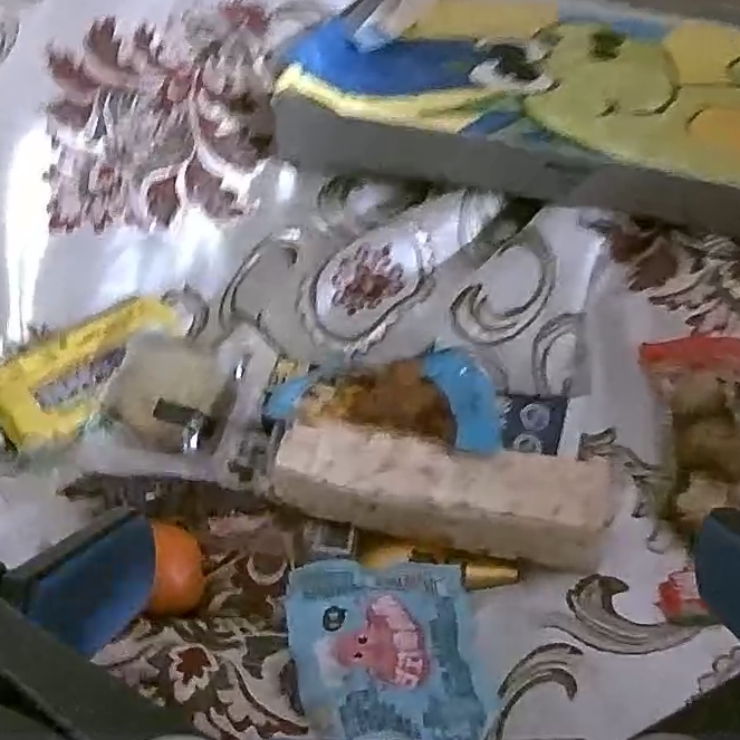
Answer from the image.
Where along the depth axis is the blue packet at x=381, y=641, counting from the camera? I need it in centimeters. No need to be exact. -> 26 centimetres
open gripper how much for the long rice cake bar? I need it in centimeters. No need to be exact. -> 4 centimetres
How far is the blue packet at x=381, y=641 to the long rice cake bar at x=505, y=505? I need it in centimeters. No need to be exact. -> 7 centimetres
distance from camera to the long rice cake bar? I need it in centimeters. No need to be exact. -> 30 centimetres
What is the depth value of the bedspread at x=39, y=117? I need it in centimeters. No need to be exact. -> 44 centimetres
length the long rice cake bar please
I need it in centimeters. No need to be exact. -> 13 centimetres
